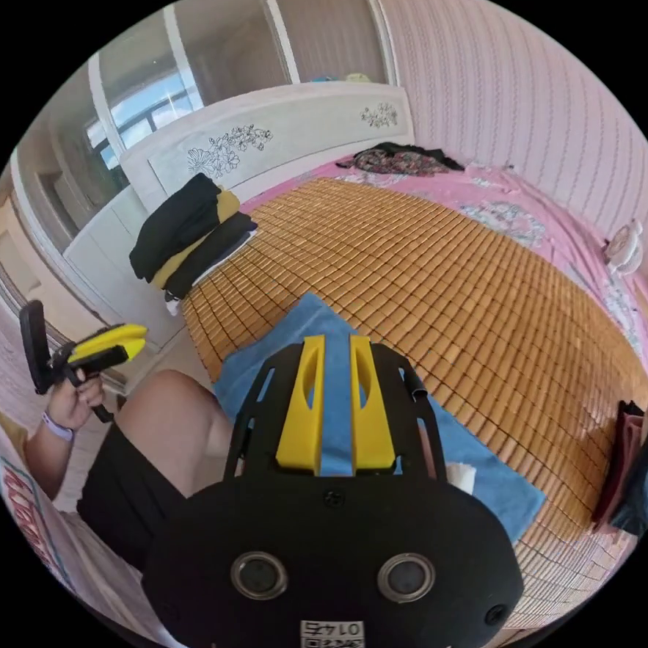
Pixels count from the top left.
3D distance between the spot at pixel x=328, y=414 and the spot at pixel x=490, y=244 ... 0.644 meters
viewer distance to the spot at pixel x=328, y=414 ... 0.269 meters
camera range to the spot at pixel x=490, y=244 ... 0.467 meters
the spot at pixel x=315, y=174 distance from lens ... 1.017 meters
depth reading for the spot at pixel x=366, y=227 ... 0.574 meters
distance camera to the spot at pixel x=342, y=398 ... 0.279 meters
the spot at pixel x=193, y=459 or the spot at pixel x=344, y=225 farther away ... the spot at pixel x=344, y=225
